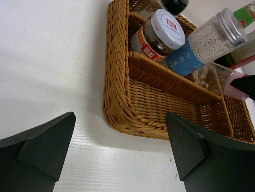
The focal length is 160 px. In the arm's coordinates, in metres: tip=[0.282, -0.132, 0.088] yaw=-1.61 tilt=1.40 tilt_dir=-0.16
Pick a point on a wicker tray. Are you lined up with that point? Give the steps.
Wicker tray: at (119, 80)
Where the gripper would land if it went straight down: (87, 133)
Offset right in the picture ≈ 0.008 m
Offset up in the picture ≈ 0.051 m
Picture right, in the arm's axes = (cos(yaw), sin(yaw)) = (cos(-1.61), sin(-1.61)) = (-0.039, -0.999)
Picture up, in the arm's axes = (-sin(yaw), cos(yaw)) = (0.999, -0.039)
Move = offset right × picture right + offset up × picture up = 0.008 × (-0.039, -0.999) + 0.051 × (0.999, -0.039) = (0.051, -0.010) m
Goal = tip + move = (0.282, -0.132) + (0.051, -0.010) = (0.333, -0.142) m
Length of the move = √(0.051² + (-0.010)²) = 0.052 m
Lined up (within 0.02 m)? 0.052 ≥ 0.02, so no
